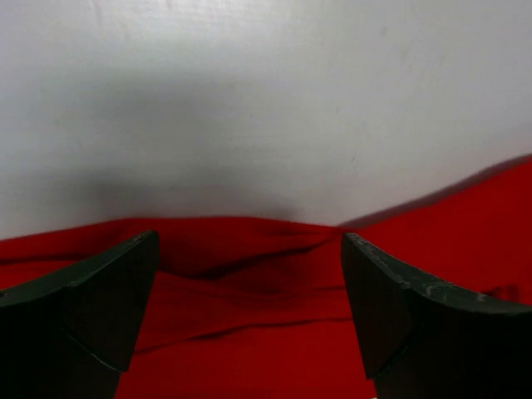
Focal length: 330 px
Q: With respect to the gripper, is the cloth at (274,316) located on the left or on the right?
A: right
Q: What depth would a depth sensor at the camera report for the cloth at (274,316) (cm)? Roughly is fine. Write numbers in words.
A: twenty-one centimetres
